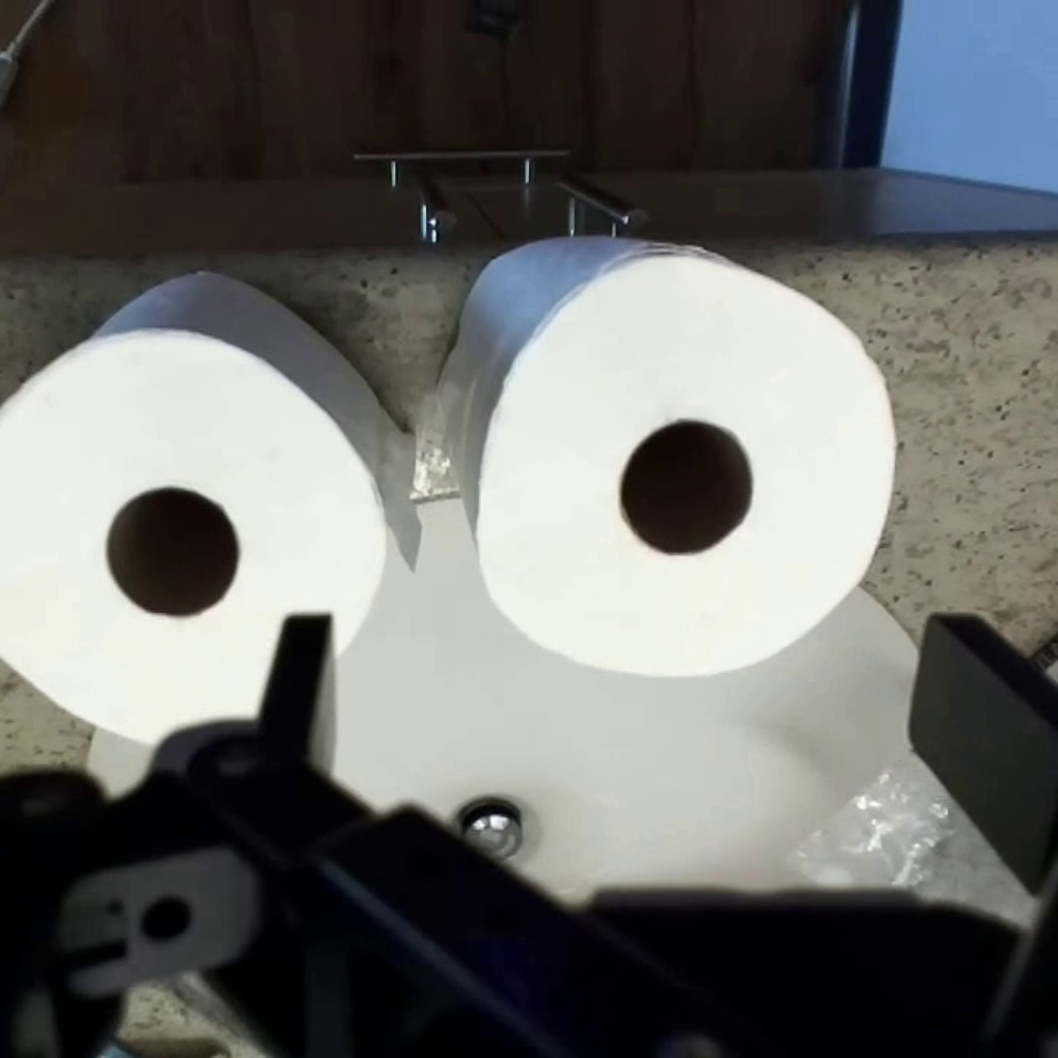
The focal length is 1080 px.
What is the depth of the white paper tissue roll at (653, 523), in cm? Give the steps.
Physical size ≈ 13.5 cm
Edge pixels: (634, 672), (690, 249)
Size in the image = √((690 − 634)² + (672 − 249)²) = 427 px
Distance = focal length × physical size / size in the image = 1080 × 13.5 / 427 = 34.1 cm
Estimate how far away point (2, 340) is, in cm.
42.1
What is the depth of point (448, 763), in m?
0.530
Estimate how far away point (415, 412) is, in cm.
43.5
